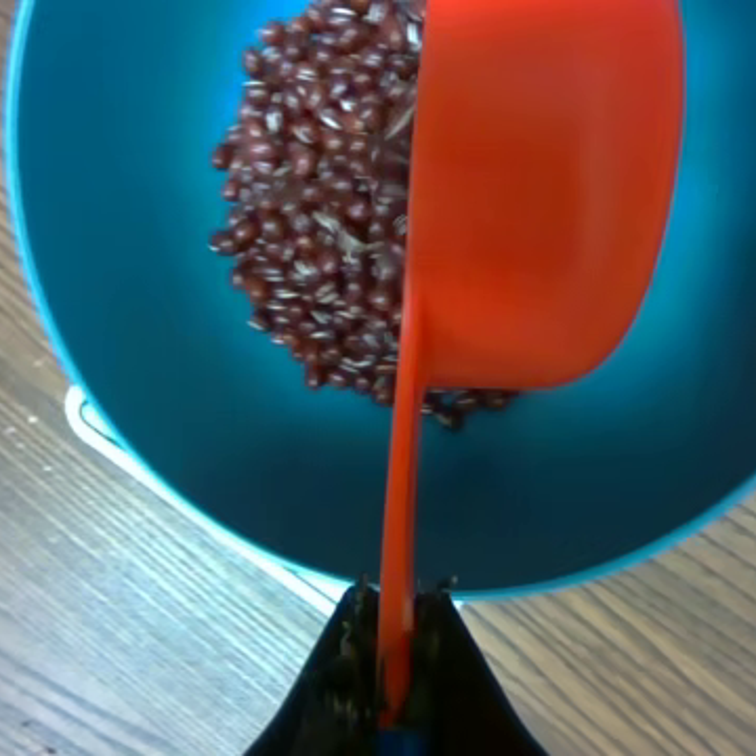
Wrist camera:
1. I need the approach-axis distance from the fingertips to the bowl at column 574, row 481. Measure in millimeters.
61
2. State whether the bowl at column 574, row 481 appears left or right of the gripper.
right
